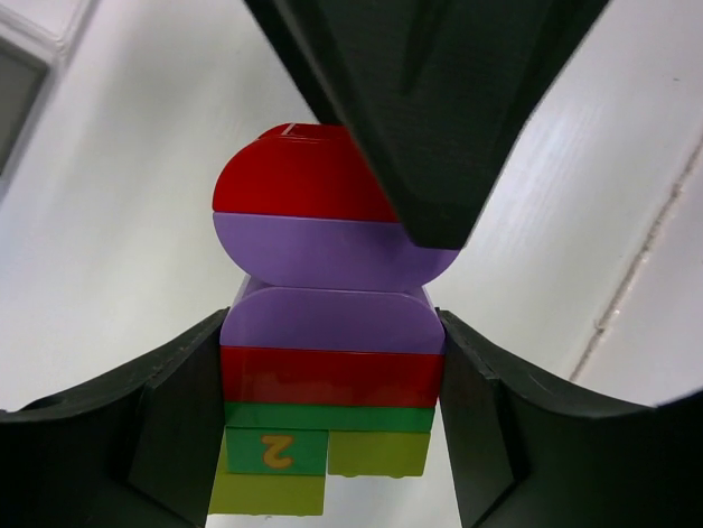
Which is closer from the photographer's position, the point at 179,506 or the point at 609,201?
the point at 179,506

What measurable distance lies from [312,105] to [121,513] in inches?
4.38

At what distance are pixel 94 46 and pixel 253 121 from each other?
9.8 centimetres

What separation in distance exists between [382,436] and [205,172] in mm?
187

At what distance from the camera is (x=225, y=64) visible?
9.81 inches

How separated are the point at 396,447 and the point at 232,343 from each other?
0.060 meters

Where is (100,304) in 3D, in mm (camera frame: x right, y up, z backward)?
(-150, -24, -261)

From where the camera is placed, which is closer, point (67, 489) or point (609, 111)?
point (67, 489)

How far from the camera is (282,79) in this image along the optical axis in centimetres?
25.1

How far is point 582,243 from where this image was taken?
0.264 meters

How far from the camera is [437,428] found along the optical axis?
0.896ft

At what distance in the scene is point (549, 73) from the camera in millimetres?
69

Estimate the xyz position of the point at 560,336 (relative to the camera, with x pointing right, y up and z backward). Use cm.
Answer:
(12.9, -4.5, -26.9)

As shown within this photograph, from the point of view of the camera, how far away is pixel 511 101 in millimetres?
71

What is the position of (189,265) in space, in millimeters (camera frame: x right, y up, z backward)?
(-96, -1, -260)

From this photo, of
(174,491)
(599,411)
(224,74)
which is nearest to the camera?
(599,411)

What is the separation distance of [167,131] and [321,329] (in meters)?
0.190

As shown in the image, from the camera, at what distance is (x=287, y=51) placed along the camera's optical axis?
0.404 ft

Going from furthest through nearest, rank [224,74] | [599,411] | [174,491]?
[224,74] → [174,491] → [599,411]

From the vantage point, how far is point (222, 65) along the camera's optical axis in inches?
9.81

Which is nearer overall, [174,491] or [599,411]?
[599,411]

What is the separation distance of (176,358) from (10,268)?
0.741 ft

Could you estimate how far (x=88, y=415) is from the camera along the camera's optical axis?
6.5 cm
